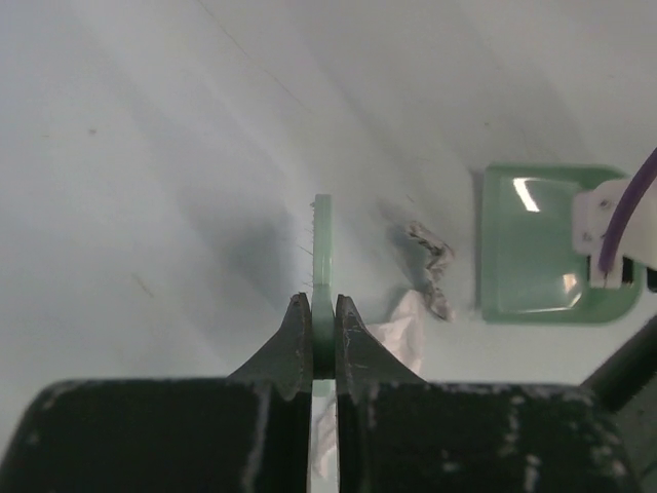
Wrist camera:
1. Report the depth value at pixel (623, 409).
I'd say 37.6 cm.
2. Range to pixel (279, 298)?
Looks like 34.1 cm.
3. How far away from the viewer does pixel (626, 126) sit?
39.3 cm.
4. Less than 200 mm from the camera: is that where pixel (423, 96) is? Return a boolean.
False
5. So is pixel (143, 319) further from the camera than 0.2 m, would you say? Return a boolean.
True
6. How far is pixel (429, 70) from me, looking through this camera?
I'd estimate 36.8 cm.
